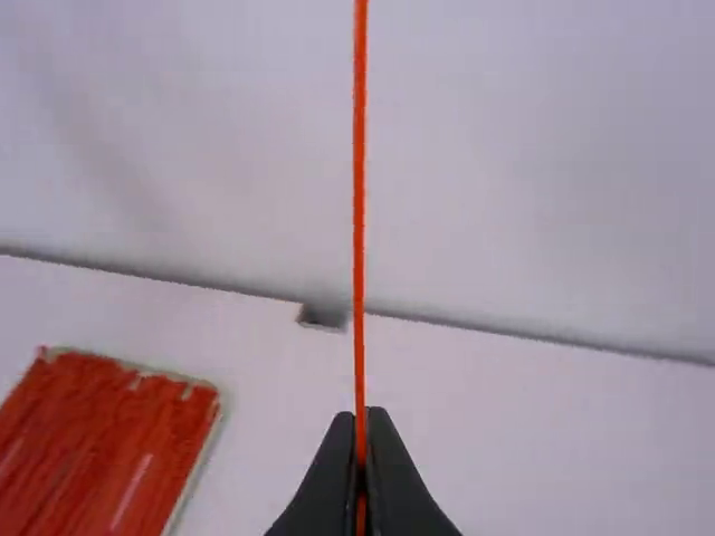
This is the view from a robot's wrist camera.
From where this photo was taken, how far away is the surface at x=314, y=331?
20.3 inches
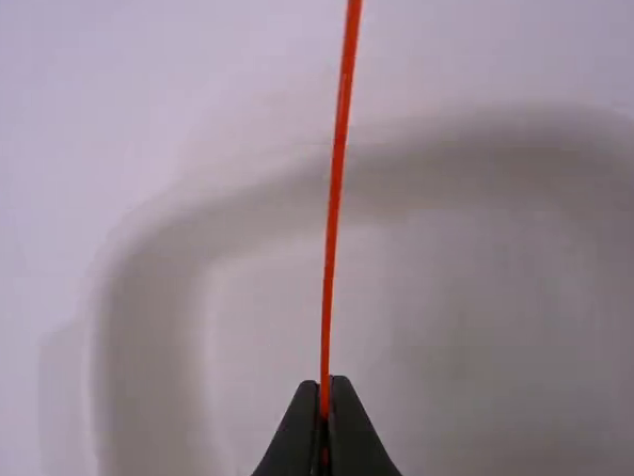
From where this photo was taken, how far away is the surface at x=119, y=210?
8.4 inches
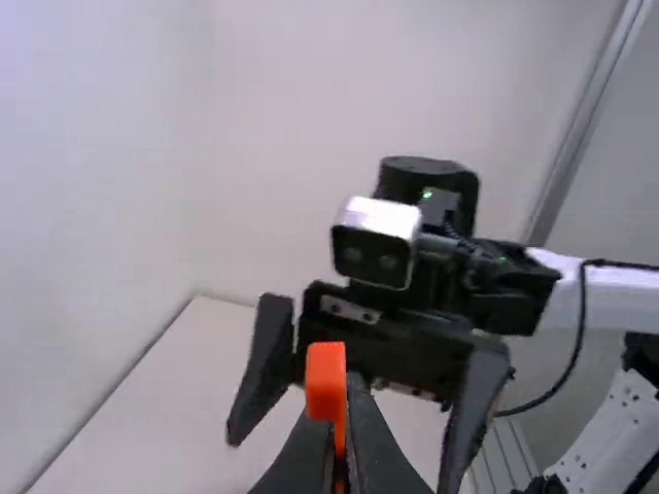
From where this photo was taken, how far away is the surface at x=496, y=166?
35.1 inches
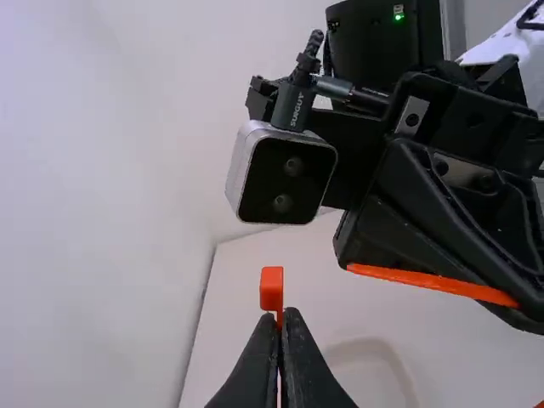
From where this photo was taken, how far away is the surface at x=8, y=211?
16.0 inches
